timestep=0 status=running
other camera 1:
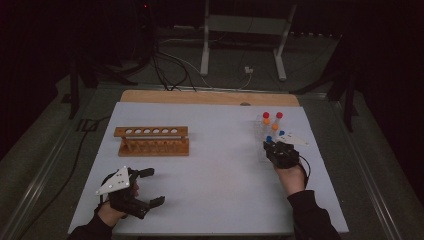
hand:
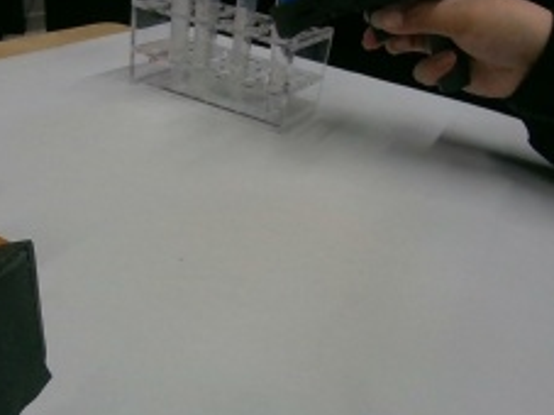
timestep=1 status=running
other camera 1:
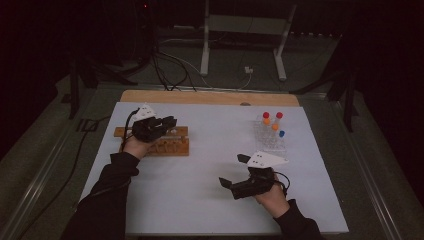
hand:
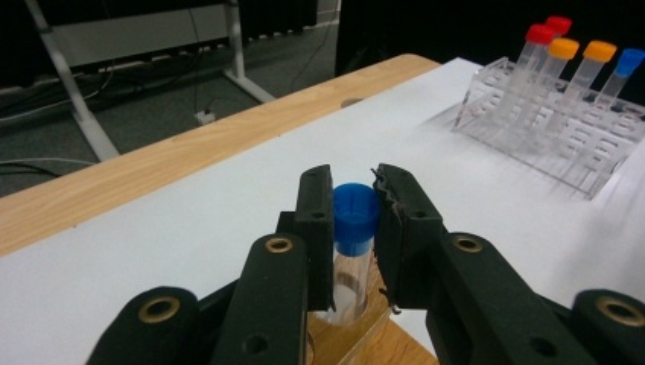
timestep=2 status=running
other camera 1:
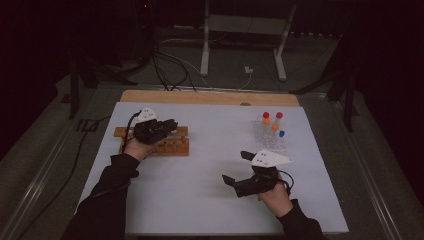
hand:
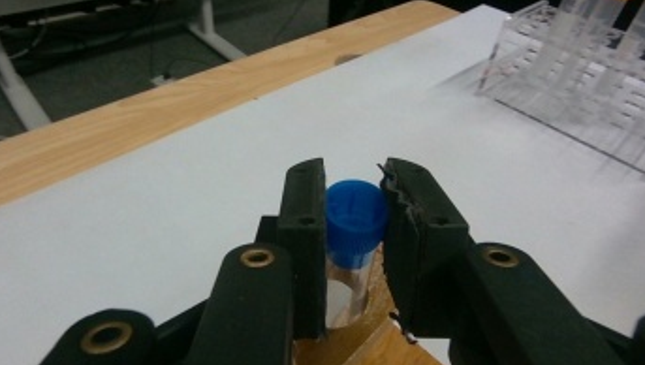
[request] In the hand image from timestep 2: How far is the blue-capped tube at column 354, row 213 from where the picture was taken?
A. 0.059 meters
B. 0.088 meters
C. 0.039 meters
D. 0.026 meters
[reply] B
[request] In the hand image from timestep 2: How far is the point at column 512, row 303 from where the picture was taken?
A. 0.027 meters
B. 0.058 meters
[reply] B
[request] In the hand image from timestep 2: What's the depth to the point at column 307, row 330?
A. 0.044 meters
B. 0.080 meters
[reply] B
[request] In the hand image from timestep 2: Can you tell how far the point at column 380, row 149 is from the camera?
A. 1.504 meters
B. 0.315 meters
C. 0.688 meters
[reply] B
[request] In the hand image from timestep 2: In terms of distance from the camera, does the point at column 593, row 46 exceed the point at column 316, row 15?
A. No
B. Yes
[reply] A
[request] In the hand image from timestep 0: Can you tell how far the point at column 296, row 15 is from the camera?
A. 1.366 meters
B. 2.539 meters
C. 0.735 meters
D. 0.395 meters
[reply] D
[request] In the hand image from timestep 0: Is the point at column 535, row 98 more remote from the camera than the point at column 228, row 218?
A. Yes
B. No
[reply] A
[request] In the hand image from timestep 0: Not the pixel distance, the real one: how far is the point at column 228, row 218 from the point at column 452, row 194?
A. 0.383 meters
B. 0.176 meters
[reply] B
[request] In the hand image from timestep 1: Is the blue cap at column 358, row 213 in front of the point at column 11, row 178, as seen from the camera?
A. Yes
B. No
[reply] A
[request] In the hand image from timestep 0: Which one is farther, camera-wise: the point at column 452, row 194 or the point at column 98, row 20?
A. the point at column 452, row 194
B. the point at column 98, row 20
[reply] B
